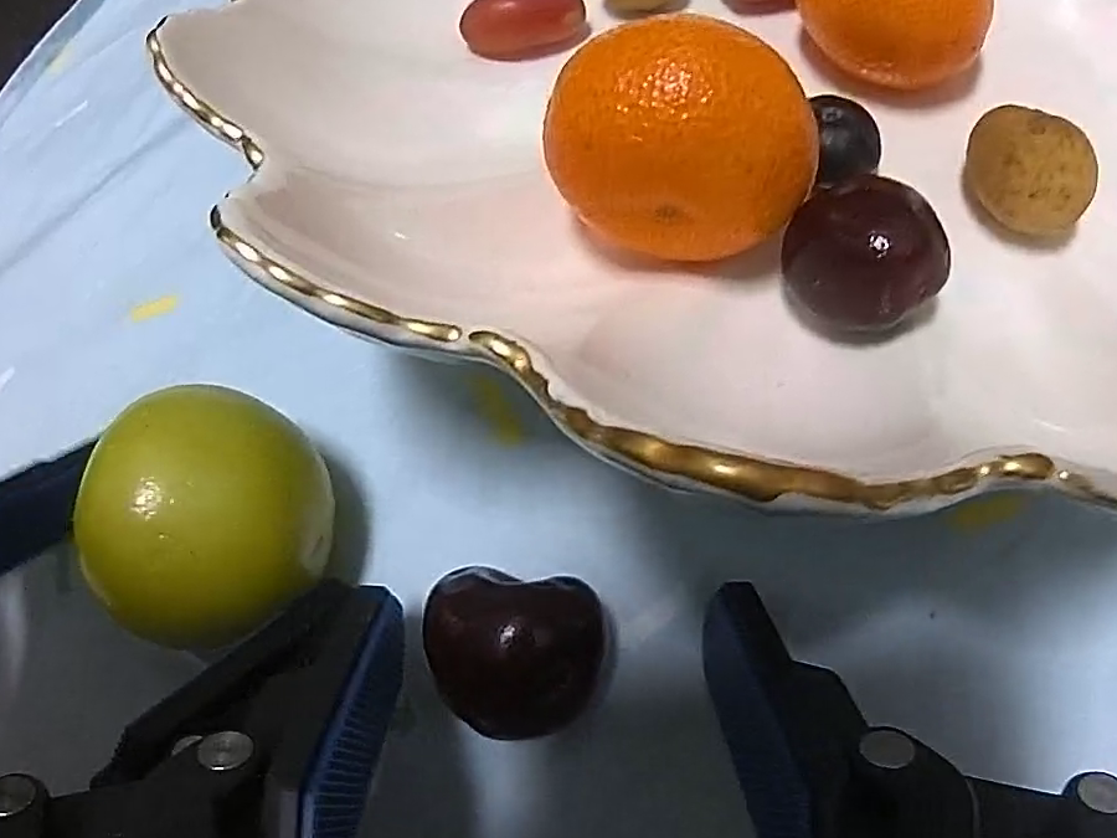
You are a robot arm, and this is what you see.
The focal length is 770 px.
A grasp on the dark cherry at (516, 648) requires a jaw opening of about three centimetres.
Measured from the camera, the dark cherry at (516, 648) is eleven centimetres away.
